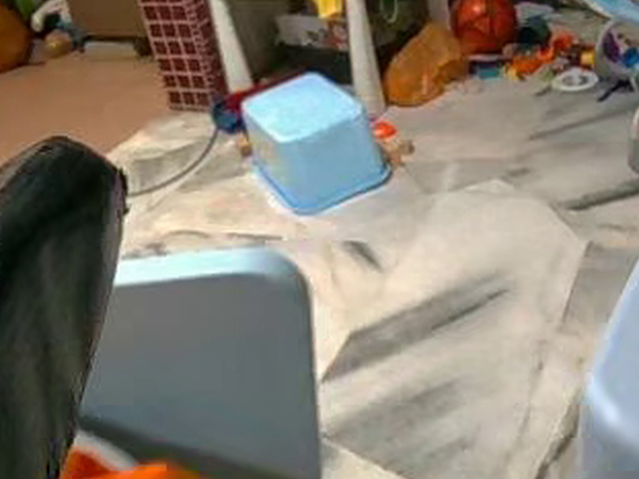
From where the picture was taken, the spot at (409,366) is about 4.3 ft away.
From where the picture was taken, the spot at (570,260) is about 4.8 ft away.
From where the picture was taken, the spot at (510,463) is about 3.7 ft away.
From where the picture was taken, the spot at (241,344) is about 1.6 ft away.
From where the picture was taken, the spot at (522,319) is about 4.5 ft away.
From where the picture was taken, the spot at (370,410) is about 4.1 ft away.
